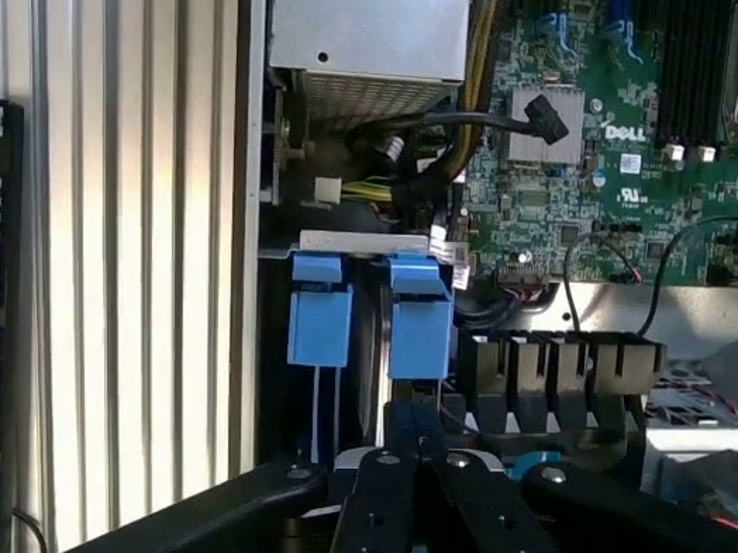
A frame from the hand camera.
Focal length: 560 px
1. Estimate depth: pixel (x=17, y=175). In m, please. No need to be exact. Number only.
0.31
2. Estimate depth: the silver power supply at pixel (x=369, y=7). In m, please. No need to be exact. Number only.
0.17
3. Estimate depth: pixel (x=247, y=61). In m, please. No need to be exact. Number only.
0.17
4. Estimate depth: pixel (x=552, y=383). In m, please. No need to be exact. Number only.
0.28
5. Estimate depth: the disk at pixel (x=417, y=332). In m, please. No need to be exact. Number only.
0.20
6. Estimate depth: pixel (x=31, y=85). In m, please. No need to be exact. Number only.
0.32
7. Looking at this photo, would you say pixel (x=666, y=94) is nearer to the camera than pixel (x=366, y=491)?
no
8. Check whether the distance from the camera to pixel (x=55, y=241) is below 0.1 m.
no
